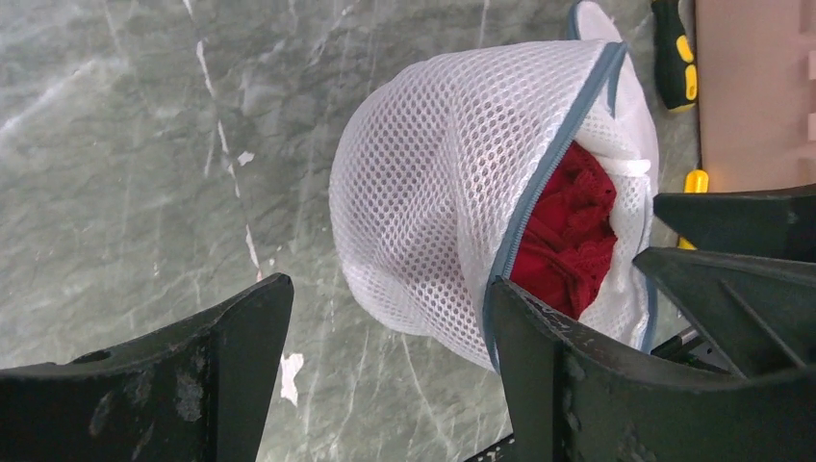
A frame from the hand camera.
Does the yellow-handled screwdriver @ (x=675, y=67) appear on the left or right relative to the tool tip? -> right
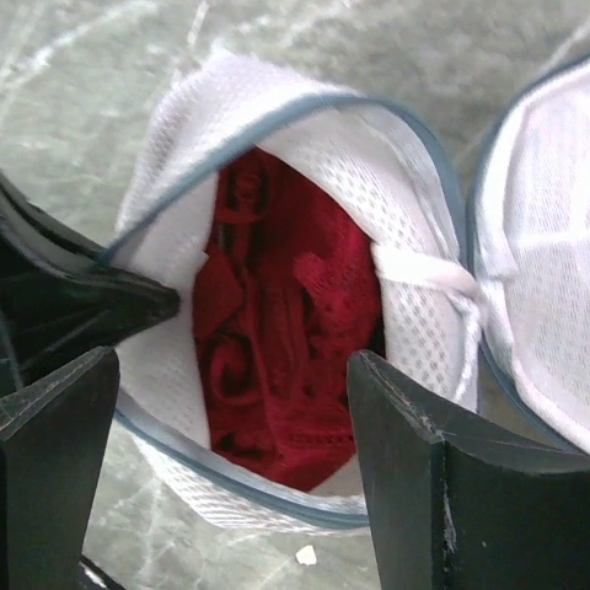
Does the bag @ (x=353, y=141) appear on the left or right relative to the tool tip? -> right
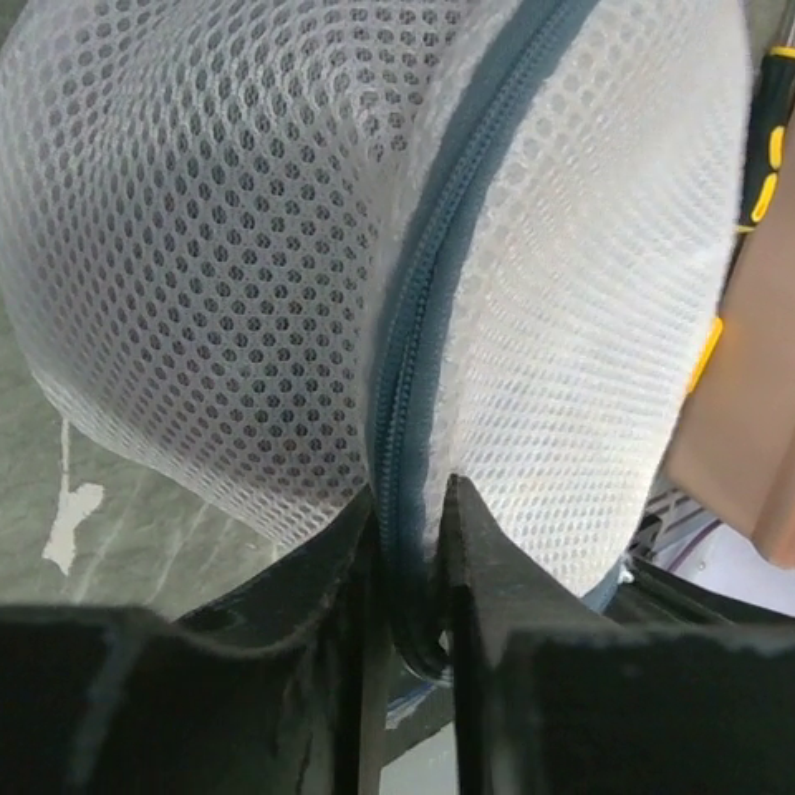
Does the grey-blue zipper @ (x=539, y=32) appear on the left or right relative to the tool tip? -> right
